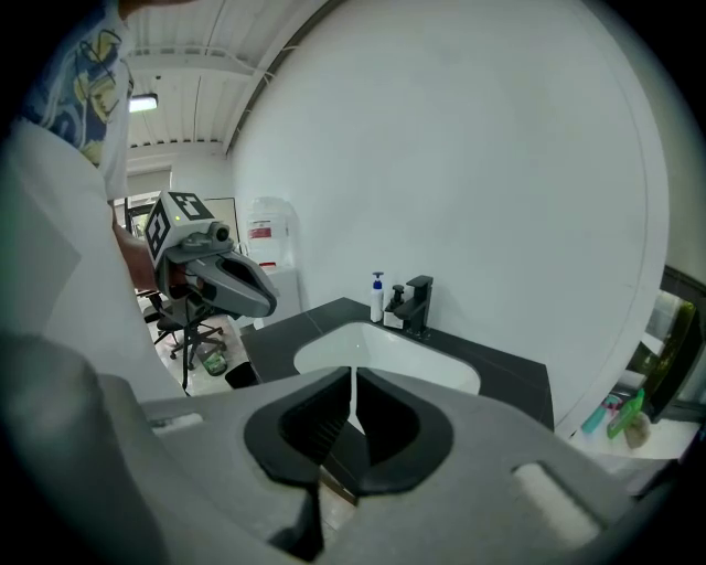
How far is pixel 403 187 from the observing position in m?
0.47

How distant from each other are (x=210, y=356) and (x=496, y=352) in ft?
5.95

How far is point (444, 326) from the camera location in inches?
18.92

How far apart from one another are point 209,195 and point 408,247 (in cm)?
335.5

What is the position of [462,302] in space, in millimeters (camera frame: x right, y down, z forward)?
(309, 57, 429)

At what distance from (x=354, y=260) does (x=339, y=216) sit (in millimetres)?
202

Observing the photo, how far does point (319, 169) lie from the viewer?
69.0cm

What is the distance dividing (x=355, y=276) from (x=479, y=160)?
57.0cm

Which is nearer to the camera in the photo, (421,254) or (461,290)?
(461,290)

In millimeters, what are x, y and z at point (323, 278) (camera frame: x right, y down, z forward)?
(-161, -22, 854)

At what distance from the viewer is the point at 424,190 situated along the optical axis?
42.9 centimetres

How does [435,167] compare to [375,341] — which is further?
[375,341]

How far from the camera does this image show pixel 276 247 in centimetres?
95.1

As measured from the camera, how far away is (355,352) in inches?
21.06

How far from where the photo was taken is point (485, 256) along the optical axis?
0.36 meters

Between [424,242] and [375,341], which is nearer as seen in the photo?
[424,242]

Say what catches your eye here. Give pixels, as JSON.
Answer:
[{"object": "dark soap dispenser", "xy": [395, 302]}]

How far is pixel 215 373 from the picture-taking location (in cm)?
104.6
